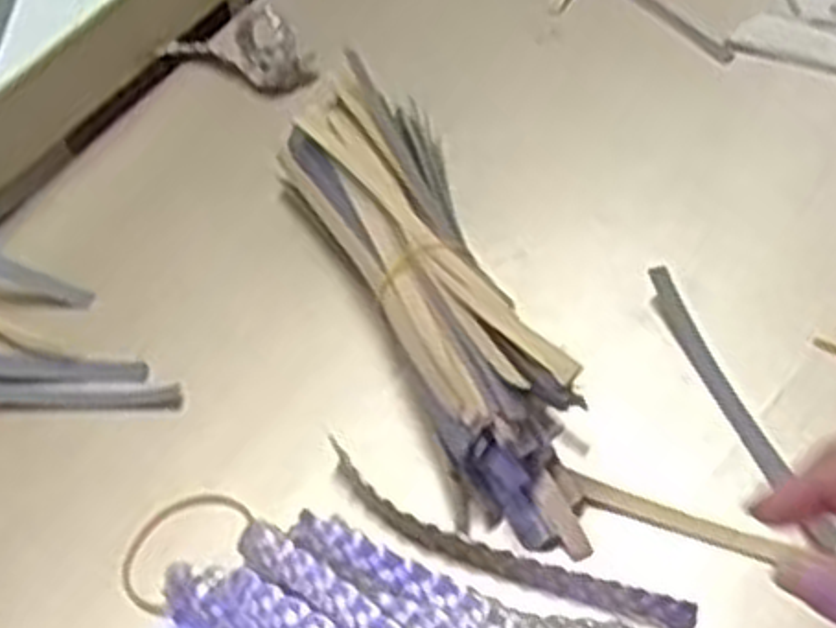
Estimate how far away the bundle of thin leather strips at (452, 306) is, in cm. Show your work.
Edge pixels: (334, 78), (584, 559)
Physical size ≈ 20.6 cm
Apparent size = sqrt((584 - 334)^2 + (559 - 78)^2) = 542 px
Focal length ≈ 1310 px
Depth = focal length * physical size / apparent size = 1310 * 20.6 / 542 = 49.8 cm
